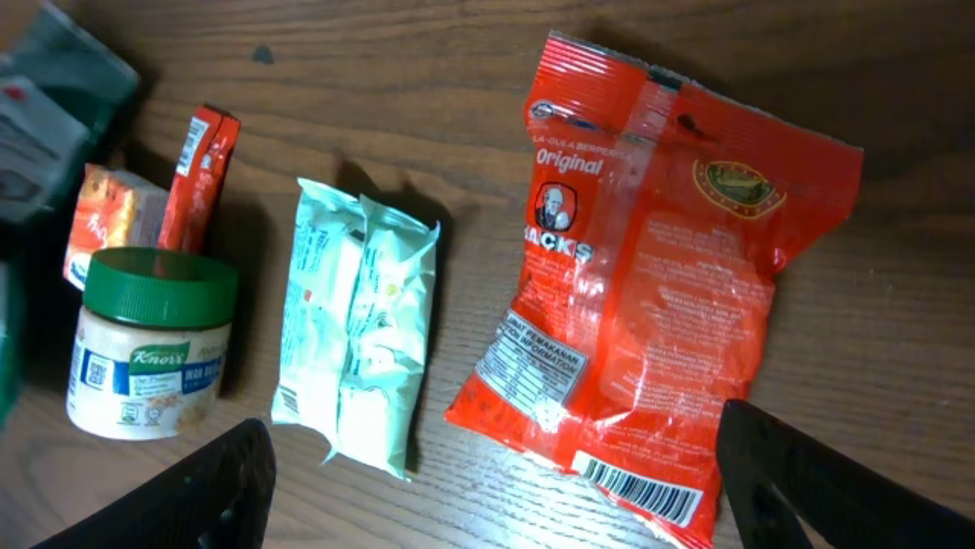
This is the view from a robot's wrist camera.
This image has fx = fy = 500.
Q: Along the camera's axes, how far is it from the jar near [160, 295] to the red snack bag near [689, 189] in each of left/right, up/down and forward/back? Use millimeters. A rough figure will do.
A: right: 213, then up: 36, then back: 72
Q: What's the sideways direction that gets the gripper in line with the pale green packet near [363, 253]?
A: left
